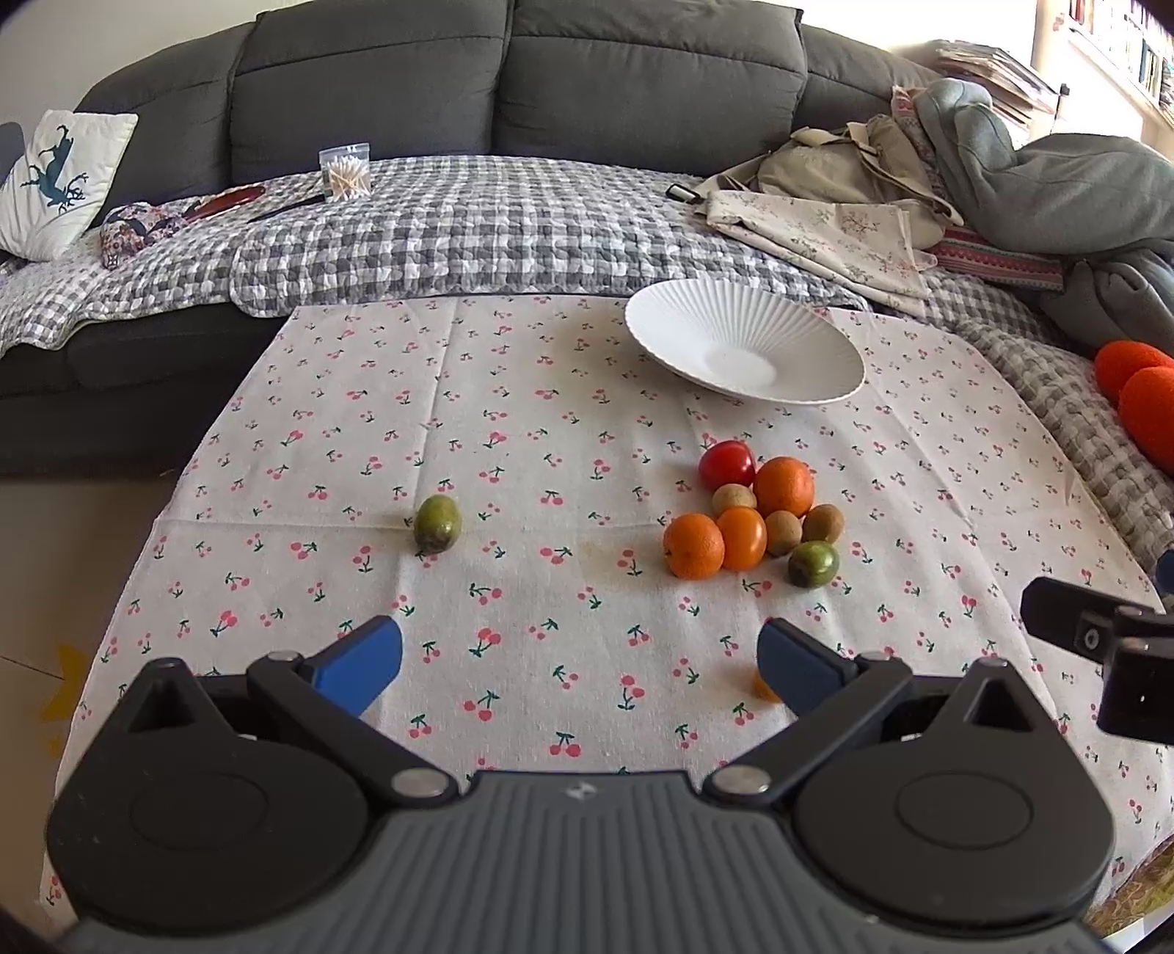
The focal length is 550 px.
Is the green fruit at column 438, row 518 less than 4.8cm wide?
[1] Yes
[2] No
1
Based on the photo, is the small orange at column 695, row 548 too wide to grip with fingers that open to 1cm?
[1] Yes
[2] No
1
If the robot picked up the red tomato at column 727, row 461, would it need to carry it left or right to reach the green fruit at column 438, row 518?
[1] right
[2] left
2
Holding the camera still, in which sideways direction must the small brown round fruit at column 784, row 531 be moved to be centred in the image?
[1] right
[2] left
2
